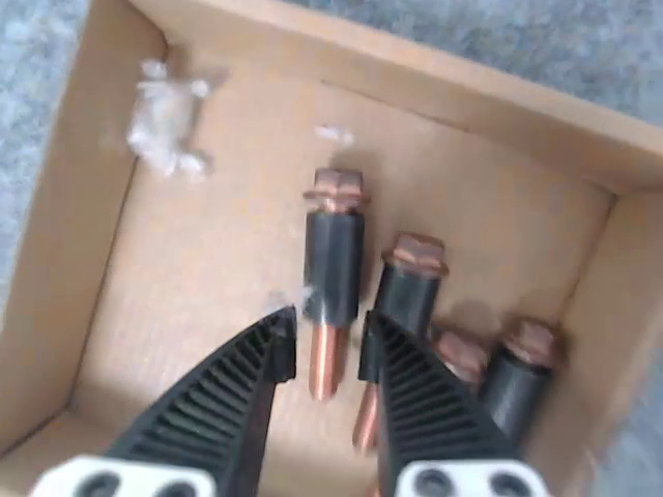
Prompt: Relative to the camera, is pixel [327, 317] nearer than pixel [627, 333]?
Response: nope

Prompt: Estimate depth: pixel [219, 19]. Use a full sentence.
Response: The range from the camera to pixel [219, 19] is 120 millimetres.

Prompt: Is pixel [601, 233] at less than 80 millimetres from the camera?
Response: nope

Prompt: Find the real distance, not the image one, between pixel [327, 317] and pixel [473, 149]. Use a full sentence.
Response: Measured in 3D, the distance from pixel [327, 317] to pixel [473, 149] is 68 millimetres.

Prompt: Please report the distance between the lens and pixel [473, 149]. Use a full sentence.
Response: As far as I can tell, pixel [473, 149] is 143 millimetres from the camera.

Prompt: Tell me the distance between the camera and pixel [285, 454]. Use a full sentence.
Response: The range from the camera to pixel [285, 454] is 156 millimetres.

